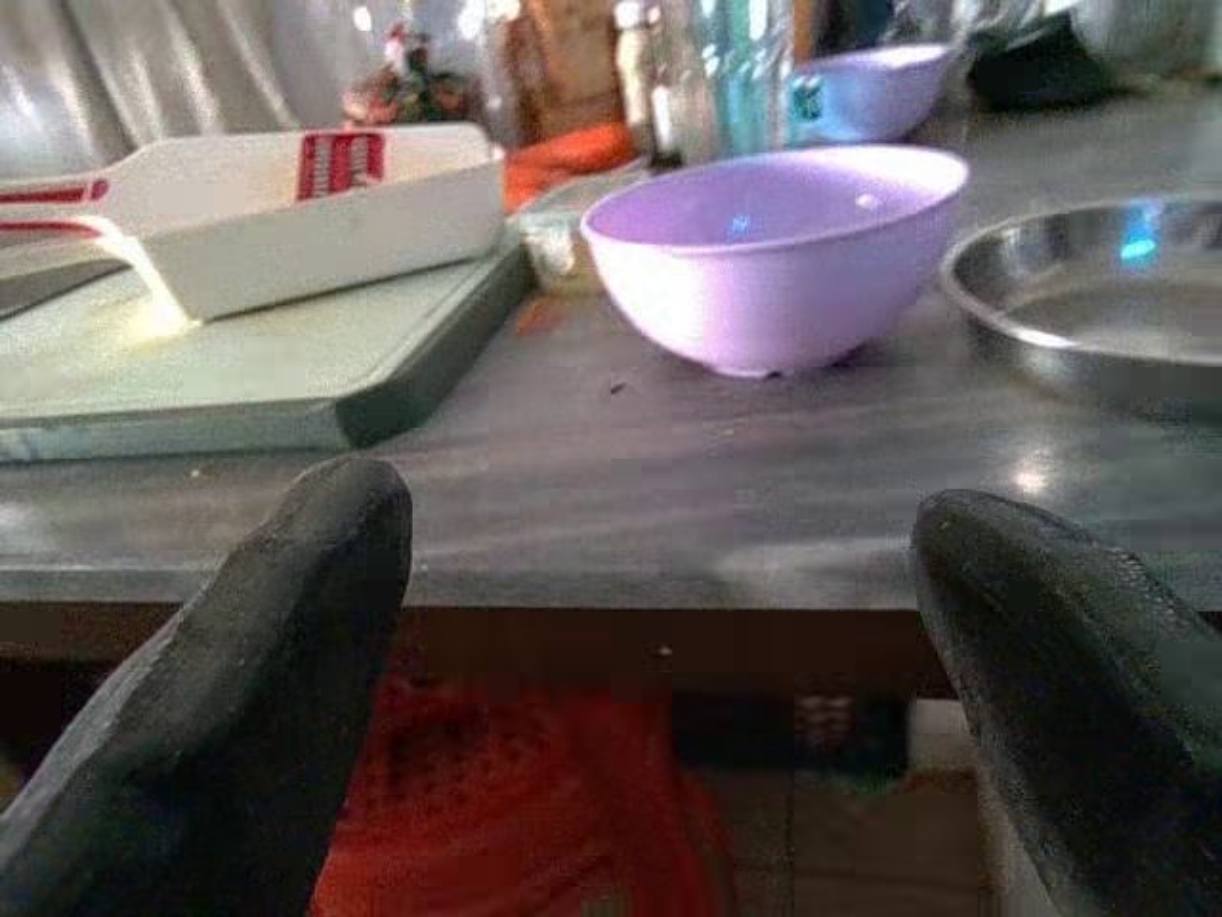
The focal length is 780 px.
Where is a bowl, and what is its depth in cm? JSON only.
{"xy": [774, 249], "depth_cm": 23.4}
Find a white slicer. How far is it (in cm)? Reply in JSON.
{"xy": [285, 190], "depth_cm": 44.8}
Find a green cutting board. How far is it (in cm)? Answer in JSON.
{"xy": [228, 363], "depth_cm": 36.9}
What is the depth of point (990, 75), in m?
0.656
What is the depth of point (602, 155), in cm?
70.1
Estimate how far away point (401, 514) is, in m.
0.096
